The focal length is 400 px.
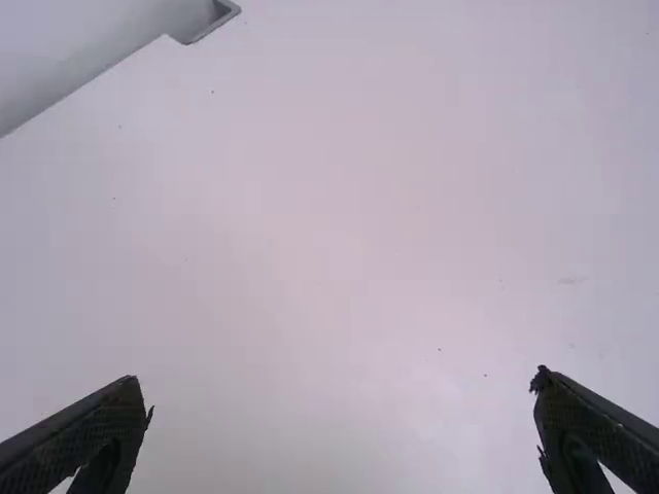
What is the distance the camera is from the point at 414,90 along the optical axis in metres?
0.318

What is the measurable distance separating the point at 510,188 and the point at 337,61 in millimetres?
176

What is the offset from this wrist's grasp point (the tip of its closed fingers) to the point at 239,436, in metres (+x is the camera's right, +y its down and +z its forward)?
(-0.053, 0.064, 0.116)

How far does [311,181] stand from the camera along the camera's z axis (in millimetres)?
281

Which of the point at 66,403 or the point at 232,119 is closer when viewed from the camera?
the point at 66,403

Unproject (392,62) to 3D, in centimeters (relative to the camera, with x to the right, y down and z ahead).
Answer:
(4.5, -15.7, 33.3)

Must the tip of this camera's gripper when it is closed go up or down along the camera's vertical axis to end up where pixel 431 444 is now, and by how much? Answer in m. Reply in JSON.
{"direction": "down", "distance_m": 0.066}

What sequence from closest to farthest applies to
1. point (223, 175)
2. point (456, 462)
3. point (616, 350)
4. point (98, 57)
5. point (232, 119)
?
point (456, 462) → point (616, 350) → point (223, 175) → point (232, 119) → point (98, 57)

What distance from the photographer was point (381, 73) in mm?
327

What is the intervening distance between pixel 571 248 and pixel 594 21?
23.7cm

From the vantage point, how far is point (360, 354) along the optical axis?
229mm

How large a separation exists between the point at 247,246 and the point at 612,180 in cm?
25.5

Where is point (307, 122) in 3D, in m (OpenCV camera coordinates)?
(-0.024, -0.097, 0.305)

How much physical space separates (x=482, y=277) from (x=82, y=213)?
269 mm

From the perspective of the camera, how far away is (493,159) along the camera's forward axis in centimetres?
28.8

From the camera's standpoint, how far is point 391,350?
0.229 metres

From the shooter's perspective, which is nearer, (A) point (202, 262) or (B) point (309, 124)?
(A) point (202, 262)

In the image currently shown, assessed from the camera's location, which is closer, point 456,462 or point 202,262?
point 456,462

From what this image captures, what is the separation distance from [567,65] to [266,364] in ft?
1.093

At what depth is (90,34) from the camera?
331mm

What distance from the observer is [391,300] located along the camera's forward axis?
24.2 cm

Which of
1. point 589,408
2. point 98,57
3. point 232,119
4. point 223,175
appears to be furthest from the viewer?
point 98,57

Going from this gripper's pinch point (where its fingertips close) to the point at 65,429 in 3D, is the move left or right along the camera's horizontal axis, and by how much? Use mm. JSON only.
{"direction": "left", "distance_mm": 47}

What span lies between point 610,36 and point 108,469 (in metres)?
0.448

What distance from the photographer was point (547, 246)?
0.843 ft

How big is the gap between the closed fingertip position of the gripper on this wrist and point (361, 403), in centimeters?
13.2

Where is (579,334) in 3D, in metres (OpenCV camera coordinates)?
(0.140, 0.049, 0.232)
